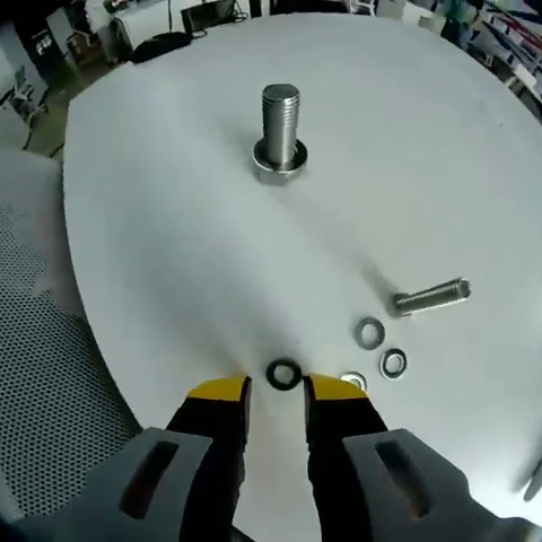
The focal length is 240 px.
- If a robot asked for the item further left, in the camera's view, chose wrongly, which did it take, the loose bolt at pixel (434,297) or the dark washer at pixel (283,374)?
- The loose bolt.
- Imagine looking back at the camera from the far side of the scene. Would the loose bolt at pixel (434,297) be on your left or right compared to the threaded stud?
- Left.
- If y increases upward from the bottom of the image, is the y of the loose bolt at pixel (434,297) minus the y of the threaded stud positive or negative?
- Negative.
